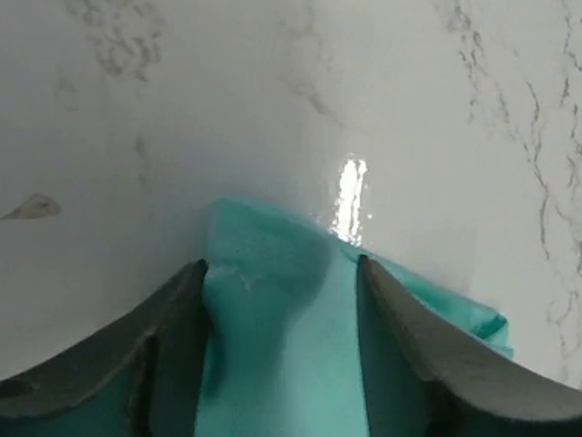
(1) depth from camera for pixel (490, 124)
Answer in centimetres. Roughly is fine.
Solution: 20 cm
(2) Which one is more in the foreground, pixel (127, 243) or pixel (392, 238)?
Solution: pixel (127, 243)
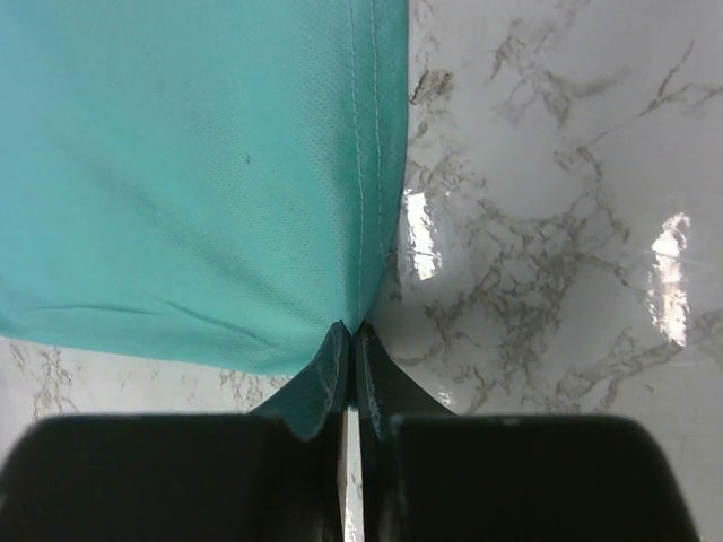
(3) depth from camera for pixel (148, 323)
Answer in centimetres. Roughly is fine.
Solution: 21 cm
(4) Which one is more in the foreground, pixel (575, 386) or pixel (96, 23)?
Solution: pixel (575, 386)
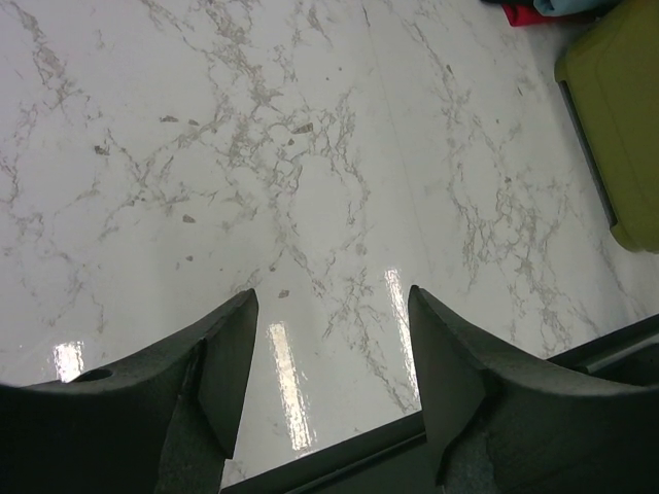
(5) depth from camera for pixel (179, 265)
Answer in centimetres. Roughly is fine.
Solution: 33 cm
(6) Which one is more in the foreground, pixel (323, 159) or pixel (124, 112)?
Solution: pixel (124, 112)
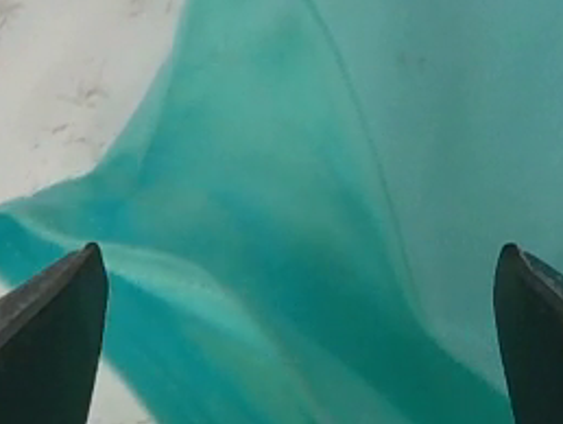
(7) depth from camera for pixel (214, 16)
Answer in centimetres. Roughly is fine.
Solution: 23 cm
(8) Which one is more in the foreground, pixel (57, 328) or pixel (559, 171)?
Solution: pixel (57, 328)
